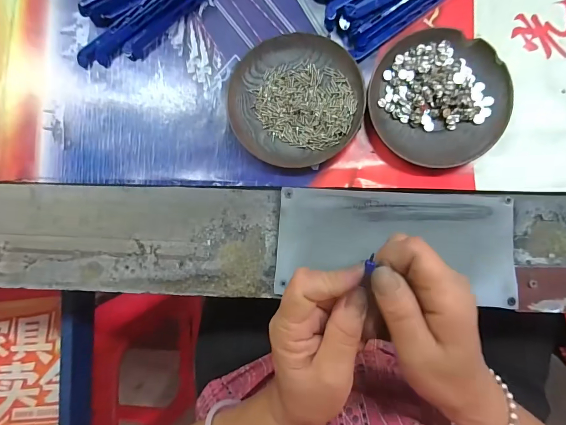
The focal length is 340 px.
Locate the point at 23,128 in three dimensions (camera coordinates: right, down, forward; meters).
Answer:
(-0.247, -0.080, 0.331)

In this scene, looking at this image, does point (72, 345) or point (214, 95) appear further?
point (72, 345)

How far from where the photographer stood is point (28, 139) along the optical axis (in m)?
0.332

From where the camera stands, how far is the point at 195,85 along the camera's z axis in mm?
321

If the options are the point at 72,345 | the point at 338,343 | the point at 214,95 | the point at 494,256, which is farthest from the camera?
the point at 72,345

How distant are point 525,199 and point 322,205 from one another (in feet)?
0.574

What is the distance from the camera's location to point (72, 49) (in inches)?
13.15

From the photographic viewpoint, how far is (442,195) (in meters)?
0.294

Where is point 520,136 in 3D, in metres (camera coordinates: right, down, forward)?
(0.206, -0.066, 0.290)

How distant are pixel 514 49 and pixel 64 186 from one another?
43.0 centimetres

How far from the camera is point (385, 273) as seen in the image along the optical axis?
199 millimetres

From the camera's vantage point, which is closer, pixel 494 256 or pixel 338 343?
pixel 338 343

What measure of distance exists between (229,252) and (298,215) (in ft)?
0.237

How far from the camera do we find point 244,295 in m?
0.308

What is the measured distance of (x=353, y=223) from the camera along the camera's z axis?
0.291m

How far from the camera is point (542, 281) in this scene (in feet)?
0.923

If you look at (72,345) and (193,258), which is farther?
(72,345)

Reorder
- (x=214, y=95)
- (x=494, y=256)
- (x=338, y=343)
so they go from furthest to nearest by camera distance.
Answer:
1. (x=214, y=95)
2. (x=494, y=256)
3. (x=338, y=343)

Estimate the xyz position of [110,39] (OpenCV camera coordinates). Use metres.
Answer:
(-0.160, -0.161, 0.321)

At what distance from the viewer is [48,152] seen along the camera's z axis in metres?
0.330

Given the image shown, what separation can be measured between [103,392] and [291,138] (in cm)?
48.7

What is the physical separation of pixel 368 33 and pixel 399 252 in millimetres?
203

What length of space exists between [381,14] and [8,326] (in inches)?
24.92
